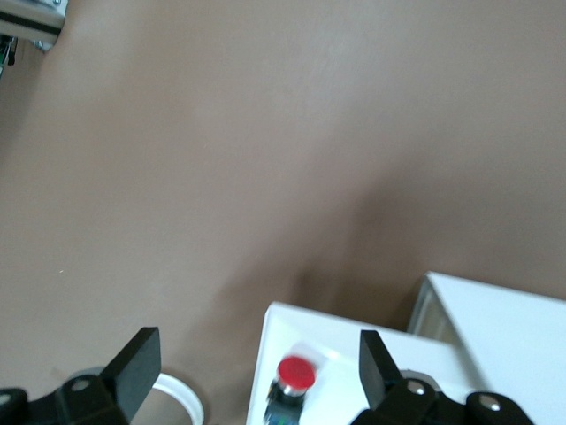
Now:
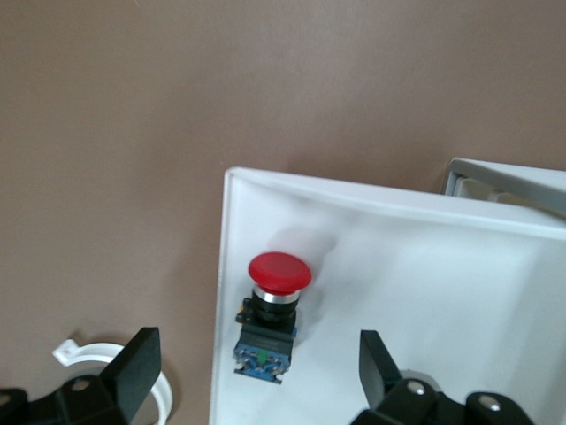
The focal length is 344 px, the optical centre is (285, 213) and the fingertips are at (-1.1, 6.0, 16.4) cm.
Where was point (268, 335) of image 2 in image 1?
[286, 408]
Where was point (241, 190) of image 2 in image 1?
[275, 320]
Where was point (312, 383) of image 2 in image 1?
out of view
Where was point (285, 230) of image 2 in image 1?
[301, 344]
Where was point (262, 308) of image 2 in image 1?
[284, 394]
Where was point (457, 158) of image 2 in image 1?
[428, 274]
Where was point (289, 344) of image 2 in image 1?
[298, 414]
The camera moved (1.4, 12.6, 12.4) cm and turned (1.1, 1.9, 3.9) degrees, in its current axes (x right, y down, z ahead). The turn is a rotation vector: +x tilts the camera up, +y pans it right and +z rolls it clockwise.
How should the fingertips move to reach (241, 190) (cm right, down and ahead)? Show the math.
In image 1: (275, 320)
Lens distortion: small
Corrected for the turn = (275, 320) rotated by (-1.1, -1.9, -3.9) degrees = (271, 328)
Parallax in y = 328 − 190 = 138 px
Pixels from centre = 328 − 213 = 115 px
Depth = (focal length × move down − pixels from centre × move ahead) / parallax = (344 × 12.6 − 115 × 12.4) / 138 = (4334.4 − 1426) / 138 = 2908.4 / 138 = 21.1 cm
Right of the camera = (x − centre x) × depth / focal length = (241 − 285) × 21.1 / 344 = -2.7 cm
Down from the camera = (y − centre y) × depth / focal length = (190 − 213) × 21.1 / 344 = -1.4 cm
From the fingertips = (right, down, depth) − fingertips = (-2.7, -1.4, 21.1) − (-1.1, 6.0, 16.4) = (-1.6, -7.4, 4.7) cm
Would closing now pinch that exact spot? no
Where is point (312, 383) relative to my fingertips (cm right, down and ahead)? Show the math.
In image 1: out of view, so can't triangulate
Depth by eye ≈ 25.5 cm
Right of the camera = (x − centre x) × depth / focal length = (312 − 285) × 25.5 / 344 = 2.0 cm
Down from the camera = (y − centre y) × depth / focal length = (383 − 213) × 25.5 / 344 = 12.6 cm
From the fingertips = (right, down, depth) − fingertips = (2.0, 12.6, 25.5) − (-1.1, 6.0, 16.4) = (3.1, 6.6, 9.1) cm
Would closing now pinch that exact spot? no
